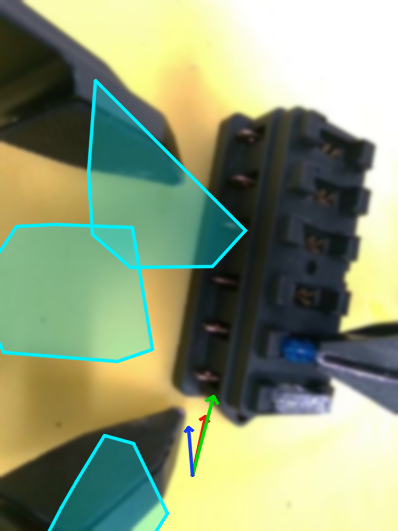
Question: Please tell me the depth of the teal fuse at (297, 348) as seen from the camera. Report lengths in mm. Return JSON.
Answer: {"result_mm": 86}

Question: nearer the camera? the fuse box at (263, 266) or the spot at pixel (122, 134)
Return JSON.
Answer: {"result": "spot at pixel (122, 134)"}

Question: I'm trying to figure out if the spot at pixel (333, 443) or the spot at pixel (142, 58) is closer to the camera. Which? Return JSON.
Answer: {"result": "spot at pixel (142, 58)"}

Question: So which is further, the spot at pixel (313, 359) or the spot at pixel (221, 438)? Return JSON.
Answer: {"result": "spot at pixel (221, 438)"}

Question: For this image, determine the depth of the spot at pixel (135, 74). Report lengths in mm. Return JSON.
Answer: {"result_mm": 98}

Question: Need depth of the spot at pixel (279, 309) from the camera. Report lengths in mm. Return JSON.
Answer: {"result_mm": 91}

